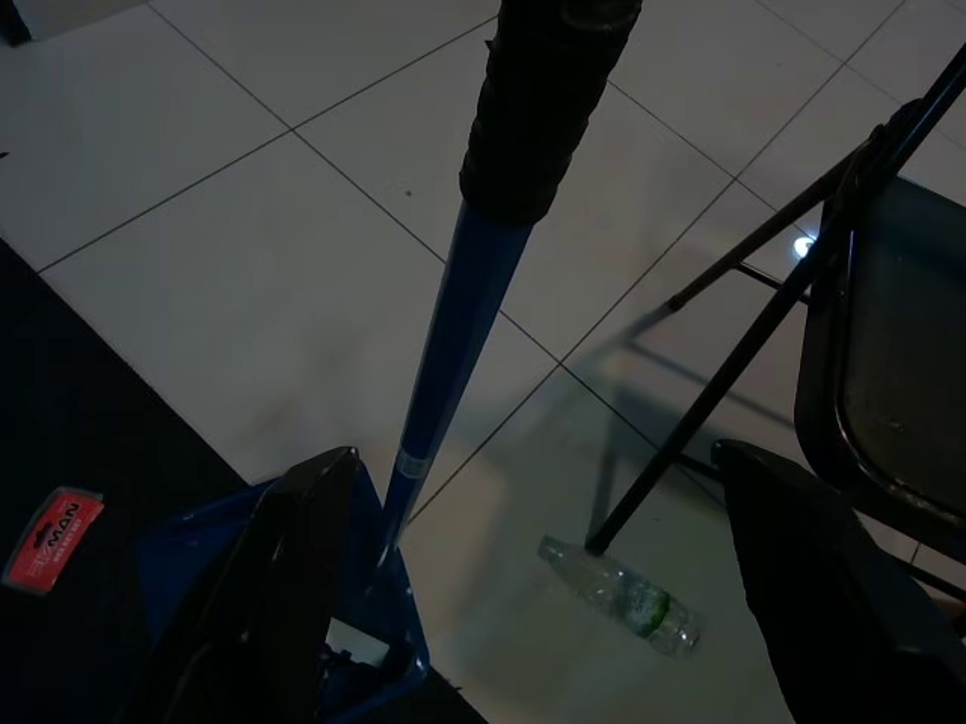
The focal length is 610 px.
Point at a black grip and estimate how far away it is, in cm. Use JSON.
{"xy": [554, 49], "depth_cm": 5.9}
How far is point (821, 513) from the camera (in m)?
0.08
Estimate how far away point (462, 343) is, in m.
0.10
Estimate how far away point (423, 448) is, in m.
0.14
